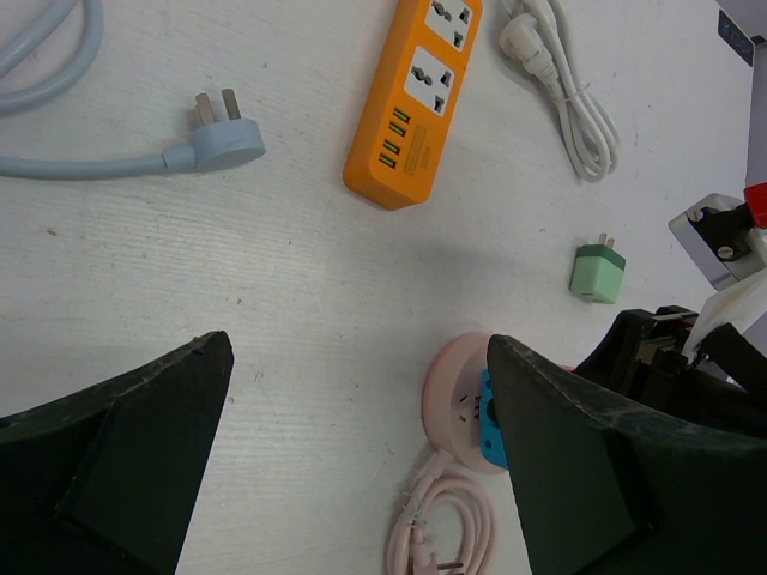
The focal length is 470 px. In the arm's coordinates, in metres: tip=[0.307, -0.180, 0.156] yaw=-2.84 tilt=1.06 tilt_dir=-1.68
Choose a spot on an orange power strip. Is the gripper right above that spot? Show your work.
Orange power strip: at (396, 155)
Going straight down, the gripper lands at: (224, 331)
Gap right in the image ≈ 0.091 m
Gap up in the image ≈ 0.107 m
Image right, in the arm's axes = (cos(yaw), sin(yaw)) = (cos(-2.84), sin(-2.84)) = (-0.955, -0.297)
Image up, in the arm's axes = (-sin(yaw), cos(yaw)) = (0.297, -0.955)
Move = gap right × image right + gap up × image up = 0.091 × (-0.955, -0.297) + 0.107 × (0.297, -0.955) = (-0.055, -0.129) m
Goal = tip + move = (0.307, -0.180) + (-0.055, -0.129) = (0.252, -0.309) m
Length of the move = √((-0.055)² + (-0.129)²) = 0.140 m
Lined up (within 0.02 m)? 0.140 ≥ 0.02, so no
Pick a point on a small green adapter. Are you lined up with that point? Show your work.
Small green adapter: at (601, 266)
Going straight down, the gripper lands at: (224, 331)
Gap right in the image ≈ 0.316 m
Gap up in the image ≈ 0.052 m
Image right, in the arm's axes = (cos(yaw), sin(yaw)) = (cos(-2.84), sin(-2.84)) = (-0.955, -0.297)
Image up, in the arm's axes = (-sin(yaw), cos(yaw)) = (0.297, -0.955)
Move = gap right × image right + gap up × image up = 0.316 × (-0.955, -0.297) + 0.052 × (0.297, -0.955) = (-0.286, -0.144) m
Goal = tip + move = (0.307, -0.180) + (-0.286, -0.144) = (0.021, -0.324) m
Length of the move = √((-0.286)² + (-0.144)²) = 0.320 m
Lined up (within 0.02 m)? 0.320 ≥ 0.02, so no
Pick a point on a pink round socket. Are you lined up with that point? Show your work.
Pink round socket: at (453, 380)
Going straight down, the gripper lands at: (224, 331)
Gap right in the image ≈ 0.146 m
Gap up in the image ≈ -0.035 m
Image right, in the arm's axes = (cos(yaw), sin(yaw)) = (cos(-2.84), sin(-2.84)) = (-0.955, -0.297)
Image up, in the arm's axes = (-sin(yaw), cos(yaw)) = (0.297, -0.955)
Move = gap right × image right + gap up × image up = 0.146 × (-0.955, -0.297) + (-0.035) × (0.297, -0.955) = (-0.150, -0.010) m
Goal = tip + move = (0.307, -0.180) + (-0.150, -0.010) = (0.157, -0.190) m
Length of the move = √((-0.150)² + (-0.010)²) = 0.150 m
Lined up (within 0.02 m)? 0.150 ≥ 0.02, so no
